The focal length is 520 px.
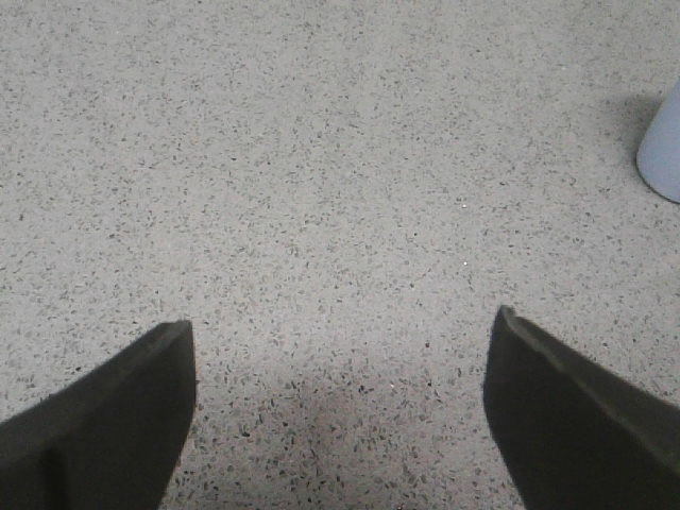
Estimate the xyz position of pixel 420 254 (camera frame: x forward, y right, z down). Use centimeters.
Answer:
(29.1, 4.4, 1.3)

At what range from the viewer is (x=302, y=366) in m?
0.253

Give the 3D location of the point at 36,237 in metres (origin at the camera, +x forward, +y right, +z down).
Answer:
(0.272, -0.158, 0.003)

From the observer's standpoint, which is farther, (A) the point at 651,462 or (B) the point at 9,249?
(B) the point at 9,249

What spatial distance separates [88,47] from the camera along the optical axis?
343mm

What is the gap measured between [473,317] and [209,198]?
0.159 meters

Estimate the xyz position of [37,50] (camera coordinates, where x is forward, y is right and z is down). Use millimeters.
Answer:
(337, -195, -116)

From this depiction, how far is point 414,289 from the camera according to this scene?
0.919 ft

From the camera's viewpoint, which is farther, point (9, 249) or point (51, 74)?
point (51, 74)

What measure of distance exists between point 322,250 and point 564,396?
207 millimetres

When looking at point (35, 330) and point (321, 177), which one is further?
point (321, 177)

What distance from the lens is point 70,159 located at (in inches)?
11.73

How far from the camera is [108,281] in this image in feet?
0.868

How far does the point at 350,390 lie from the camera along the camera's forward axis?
250mm

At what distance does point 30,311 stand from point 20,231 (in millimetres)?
47

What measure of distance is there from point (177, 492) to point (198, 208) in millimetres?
141

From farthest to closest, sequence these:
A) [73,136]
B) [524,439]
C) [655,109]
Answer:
[655,109] > [73,136] > [524,439]

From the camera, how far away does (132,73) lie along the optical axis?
33.6 cm

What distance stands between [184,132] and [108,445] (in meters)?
0.262

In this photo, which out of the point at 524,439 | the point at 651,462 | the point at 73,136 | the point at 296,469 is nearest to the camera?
the point at 651,462

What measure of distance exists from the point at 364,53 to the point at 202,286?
0.667 ft

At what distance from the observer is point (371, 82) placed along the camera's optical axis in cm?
35.5

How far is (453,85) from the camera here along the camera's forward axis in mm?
362
